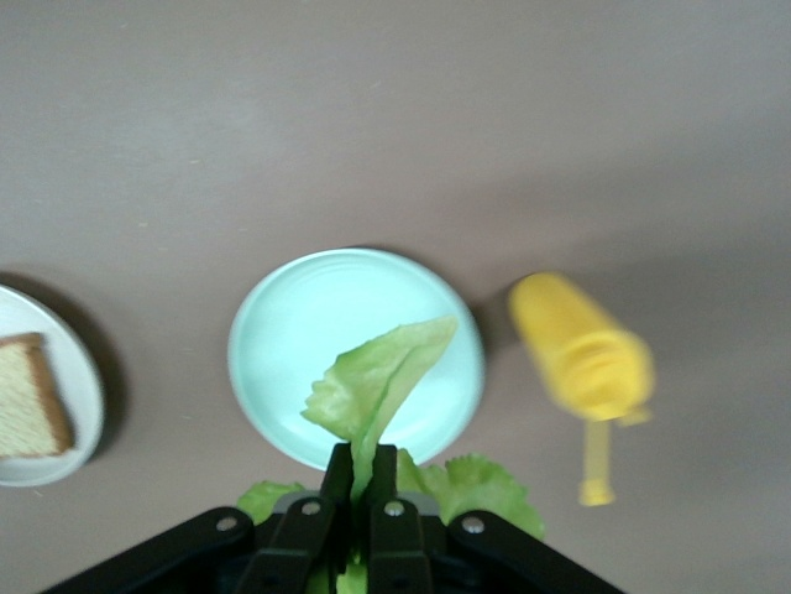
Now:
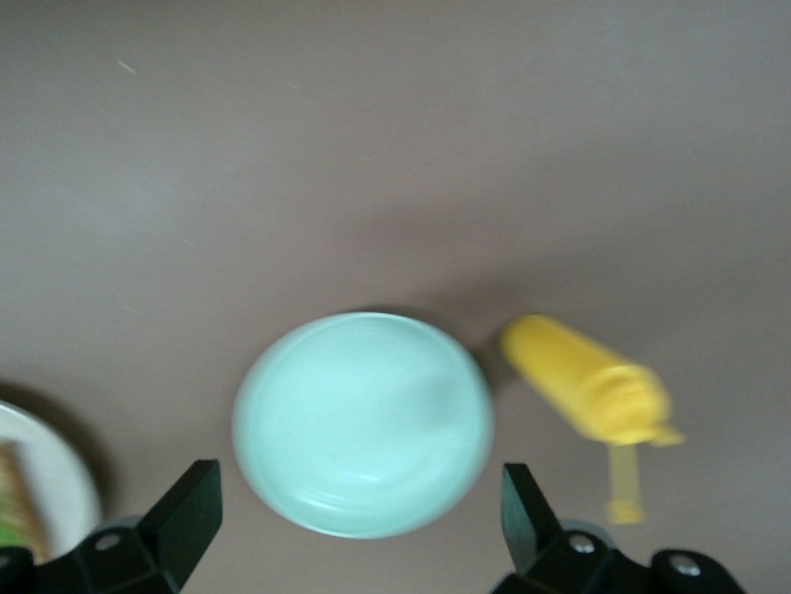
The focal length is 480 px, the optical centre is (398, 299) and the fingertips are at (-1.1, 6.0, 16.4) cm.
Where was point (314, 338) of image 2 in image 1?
[311, 269]
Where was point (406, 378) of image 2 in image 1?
[400, 323]
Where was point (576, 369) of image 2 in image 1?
[563, 330]
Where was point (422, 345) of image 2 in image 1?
[418, 291]
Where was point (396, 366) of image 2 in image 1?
[390, 308]
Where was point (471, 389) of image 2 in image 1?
[466, 344]
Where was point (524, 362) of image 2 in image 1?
[522, 323]
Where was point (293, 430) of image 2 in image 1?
[284, 358]
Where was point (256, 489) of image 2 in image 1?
[246, 410]
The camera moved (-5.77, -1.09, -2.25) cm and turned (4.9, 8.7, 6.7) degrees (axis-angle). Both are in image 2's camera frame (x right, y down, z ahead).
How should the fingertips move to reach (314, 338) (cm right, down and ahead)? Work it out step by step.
In image 1: (311, 269)
Lens distortion: small
Without the rotation = (311, 269) rotated by (-4.9, -8.7, -6.7) degrees = (233, 325)
Shift in x = 233 − 314 = -81 px
Pixels from centre = 233 − 398 = -165 px
Depth = (focal length × move right − pixels from centre × move ahead) / shift = (480 × (-5.77) − (-165) × (-2.25)) / (-81) = (-2769.6 − 371.25) / (-81) = -3140.85 / (-81) = 38.8 cm
Right of the camera = (x − centre x) × depth / focal length = (314 − 398) × 38.8 / 480 = -6.8 cm
Down from the camera = (y − centre y) × depth / focal length = (338 − 299) × 38.8 / 480 = 3.2 cm
From the fingertips = (right, down, depth) − fingertips = (-6.8, 3.2, 38.8) − (-1.1, 6.0, 16.4) = (-5.7, -2.8, 22.4) cm
Would the fingertips close on that exact spot? no
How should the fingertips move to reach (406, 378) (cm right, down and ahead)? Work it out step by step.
In image 1: (400, 323)
Lens distortion: small
Without the rotation = (400, 323) rotated by (-4.9, -8.7, -6.7) degrees = (332, 369)
Shift in x = 332 − 406 = -74 px
Pixels from centre = 332 − 398 = -66 px
Depth = (focal length × move right − pixels from centre × move ahead) / shift = (480 × (-5.77) − (-66) × (-2.25)) / (-74) = (-2769.6 − 148.5) / (-74) = -2918.1 / (-74) = 39.4 cm
Right of the camera = (x − centre x) × depth / focal length = (406 − 398) × 39.4 / 480 = 0.7 cm
Down from the camera = (y − centre y) × depth / focal length = (378 − 299) × 39.4 / 480 = 6.5 cm
From the fingertips = (right, down, depth) − fingertips = (0.7, 6.5, 39.4) − (-1.1, 6.0, 16.4) = (1.8, 0.5, 23.0) cm
Would the fingertips close on that exact spot? no
